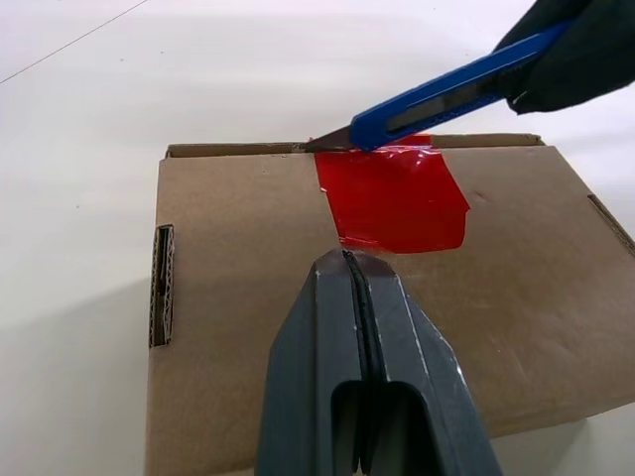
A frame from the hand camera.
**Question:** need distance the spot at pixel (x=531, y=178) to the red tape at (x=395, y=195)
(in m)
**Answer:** About 0.053 m.

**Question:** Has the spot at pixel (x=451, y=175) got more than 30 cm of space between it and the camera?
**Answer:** Nope.

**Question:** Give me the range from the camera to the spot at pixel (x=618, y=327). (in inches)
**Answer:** About 4.1 in.

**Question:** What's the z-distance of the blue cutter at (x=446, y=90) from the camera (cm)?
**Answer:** About 12.2 cm.

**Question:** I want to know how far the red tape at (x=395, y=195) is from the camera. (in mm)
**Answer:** About 128 mm.

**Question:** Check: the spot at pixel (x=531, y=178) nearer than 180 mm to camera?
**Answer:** Yep.

